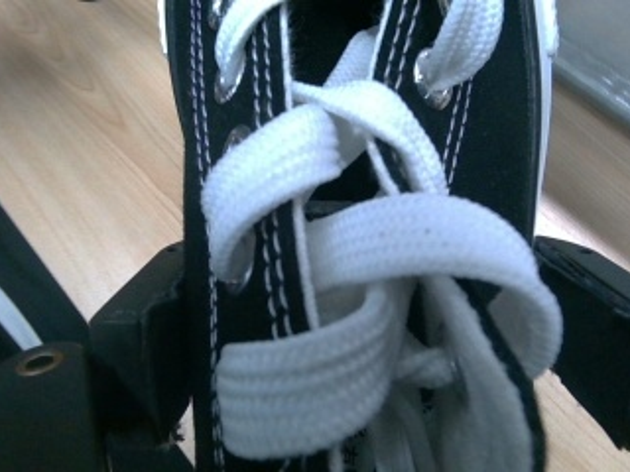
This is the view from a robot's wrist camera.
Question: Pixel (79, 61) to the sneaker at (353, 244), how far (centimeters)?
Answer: 33.7 centimeters.

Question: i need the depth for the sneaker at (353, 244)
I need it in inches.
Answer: 2.3 inches.

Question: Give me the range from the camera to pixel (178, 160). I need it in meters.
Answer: 0.282 meters.

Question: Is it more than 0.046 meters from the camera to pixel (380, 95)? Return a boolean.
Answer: True

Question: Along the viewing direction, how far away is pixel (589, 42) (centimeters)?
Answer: 23.7 centimeters.

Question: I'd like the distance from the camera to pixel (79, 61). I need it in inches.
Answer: 12.5 inches.

